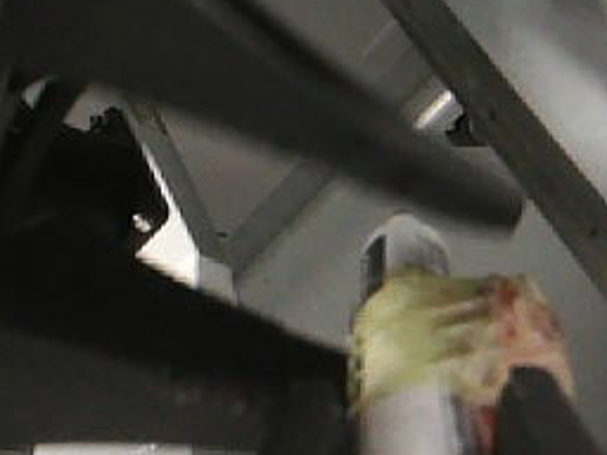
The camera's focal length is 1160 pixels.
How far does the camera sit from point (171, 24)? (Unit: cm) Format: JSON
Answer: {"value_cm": 15}
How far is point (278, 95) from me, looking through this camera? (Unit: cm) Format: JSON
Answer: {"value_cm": 15}
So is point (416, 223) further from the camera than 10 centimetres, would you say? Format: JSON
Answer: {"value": true}
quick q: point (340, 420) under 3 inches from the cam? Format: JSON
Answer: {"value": false}
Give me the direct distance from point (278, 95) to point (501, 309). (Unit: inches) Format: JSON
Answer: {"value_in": 2}
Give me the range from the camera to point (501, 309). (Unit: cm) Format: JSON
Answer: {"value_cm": 12}
